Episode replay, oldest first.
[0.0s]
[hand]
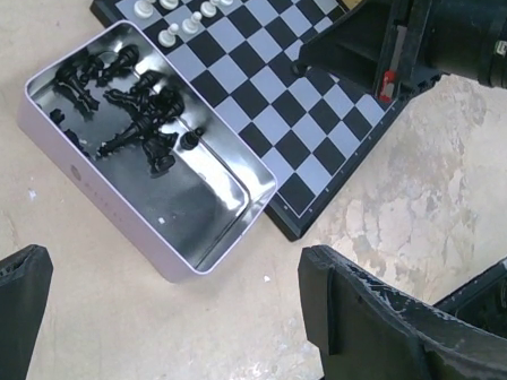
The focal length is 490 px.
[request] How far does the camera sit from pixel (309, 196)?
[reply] It's about 0.470m away.
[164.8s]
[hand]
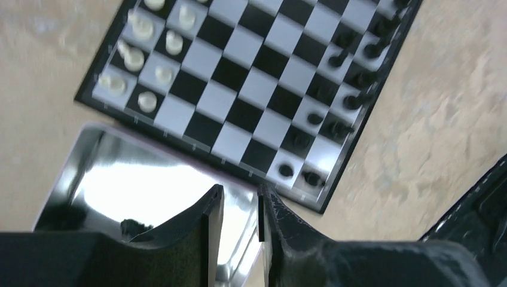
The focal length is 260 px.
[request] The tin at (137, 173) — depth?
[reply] 0.270m.
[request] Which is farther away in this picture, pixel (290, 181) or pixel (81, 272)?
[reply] The more distant is pixel (290, 181).
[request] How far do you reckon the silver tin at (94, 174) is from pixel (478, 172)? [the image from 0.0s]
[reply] I'd say 0.509m.
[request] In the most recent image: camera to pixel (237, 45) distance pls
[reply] The camera is 0.265m from pixel (237, 45).
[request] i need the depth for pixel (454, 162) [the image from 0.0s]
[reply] Maybe 0.633m.
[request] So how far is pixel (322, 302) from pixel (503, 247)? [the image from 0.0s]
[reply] Just about 0.576m.
